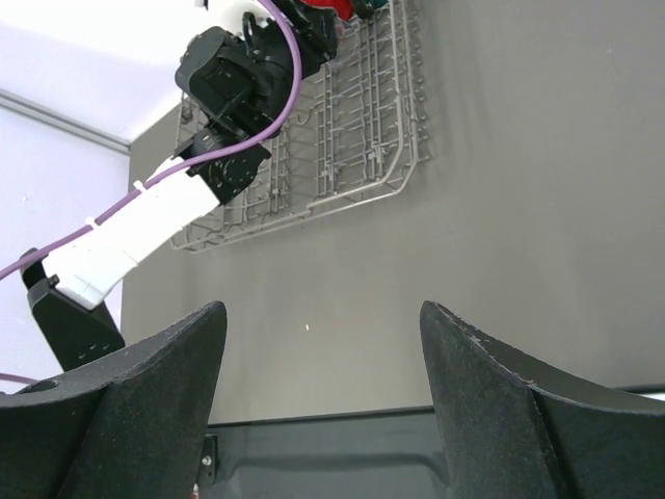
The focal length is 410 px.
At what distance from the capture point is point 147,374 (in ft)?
0.27

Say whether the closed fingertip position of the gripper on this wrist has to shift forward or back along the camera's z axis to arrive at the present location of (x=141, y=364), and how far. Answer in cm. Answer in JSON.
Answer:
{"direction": "back", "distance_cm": 6.3}

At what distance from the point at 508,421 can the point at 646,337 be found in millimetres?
367

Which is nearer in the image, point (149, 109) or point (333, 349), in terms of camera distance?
point (333, 349)

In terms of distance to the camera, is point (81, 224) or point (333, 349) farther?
point (81, 224)

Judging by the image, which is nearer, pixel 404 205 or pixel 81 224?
pixel 404 205

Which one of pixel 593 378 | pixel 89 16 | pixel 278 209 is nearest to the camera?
pixel 593 378

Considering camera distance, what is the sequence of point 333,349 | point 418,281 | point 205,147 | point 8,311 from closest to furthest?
point 205,147 → point 418,281 → point 333,349 → point 8,311

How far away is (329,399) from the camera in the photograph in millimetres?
535

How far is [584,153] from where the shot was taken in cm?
40.9

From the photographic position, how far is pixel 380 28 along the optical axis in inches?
23.87

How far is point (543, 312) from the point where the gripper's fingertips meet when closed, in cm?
33.5

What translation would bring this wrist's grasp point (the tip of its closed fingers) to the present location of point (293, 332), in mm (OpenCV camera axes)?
(-53, 96, 448)

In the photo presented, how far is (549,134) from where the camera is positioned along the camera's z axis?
433mm

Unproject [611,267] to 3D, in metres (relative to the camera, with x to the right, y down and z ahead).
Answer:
(0.261, 0.014, 0.376)

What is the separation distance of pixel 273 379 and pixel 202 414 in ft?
1.66

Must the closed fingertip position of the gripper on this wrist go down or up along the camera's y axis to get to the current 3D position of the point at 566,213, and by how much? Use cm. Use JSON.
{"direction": "up", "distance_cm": 6.0}

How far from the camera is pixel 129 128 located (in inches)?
41.33

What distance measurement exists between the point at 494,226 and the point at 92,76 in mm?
897

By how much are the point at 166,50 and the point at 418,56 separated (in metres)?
0.56

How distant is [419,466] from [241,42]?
0.51 metres

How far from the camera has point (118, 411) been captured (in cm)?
7.2

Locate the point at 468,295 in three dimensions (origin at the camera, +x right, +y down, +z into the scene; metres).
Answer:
(0.151, 0.048, 0.452)

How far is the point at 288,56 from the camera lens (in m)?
0.45

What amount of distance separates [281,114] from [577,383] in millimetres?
417

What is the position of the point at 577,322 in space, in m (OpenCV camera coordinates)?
(0.233, 0.067, 0.384)

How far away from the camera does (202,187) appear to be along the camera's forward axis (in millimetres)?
441
